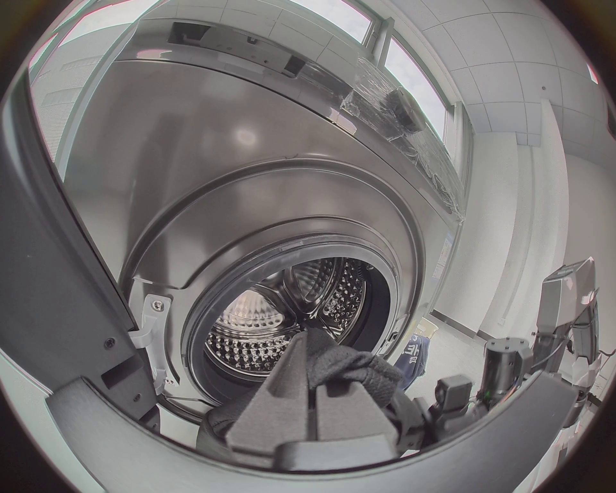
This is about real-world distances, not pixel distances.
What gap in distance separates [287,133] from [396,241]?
19.5 centimetres

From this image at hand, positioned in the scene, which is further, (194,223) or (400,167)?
(400,167)

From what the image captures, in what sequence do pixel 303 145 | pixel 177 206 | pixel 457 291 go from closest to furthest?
pixel 177 206
pixel 303 145
pixel 457 291

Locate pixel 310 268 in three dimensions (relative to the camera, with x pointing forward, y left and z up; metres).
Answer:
(0.513, -0.002, -0.071)

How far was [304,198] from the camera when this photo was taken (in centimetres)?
14.7

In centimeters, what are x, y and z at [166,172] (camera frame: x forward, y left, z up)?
(9.1, 10.3, 5.3)

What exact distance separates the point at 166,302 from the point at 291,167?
0.531 feet

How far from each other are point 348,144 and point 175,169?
150mm

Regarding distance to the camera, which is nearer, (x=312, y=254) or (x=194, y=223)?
(x=194, y=223)

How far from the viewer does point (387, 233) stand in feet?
0.684

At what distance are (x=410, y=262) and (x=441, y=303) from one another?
7.410ft

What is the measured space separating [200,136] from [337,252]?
160 millimetres

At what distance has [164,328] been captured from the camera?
0.118 meters

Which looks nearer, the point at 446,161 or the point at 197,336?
the point at 197,336

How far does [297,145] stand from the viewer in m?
0.126

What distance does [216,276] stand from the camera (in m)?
0.130

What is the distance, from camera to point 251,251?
14.0cm

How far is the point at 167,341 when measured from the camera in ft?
0.399

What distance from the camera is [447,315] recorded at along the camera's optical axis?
1.654 m

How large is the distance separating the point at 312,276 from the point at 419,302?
31.2cm

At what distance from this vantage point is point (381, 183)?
17.6 cm

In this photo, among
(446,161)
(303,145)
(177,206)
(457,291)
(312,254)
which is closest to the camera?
(177,206)

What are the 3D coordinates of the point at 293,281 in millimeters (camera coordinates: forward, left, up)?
(493, 48, -107)
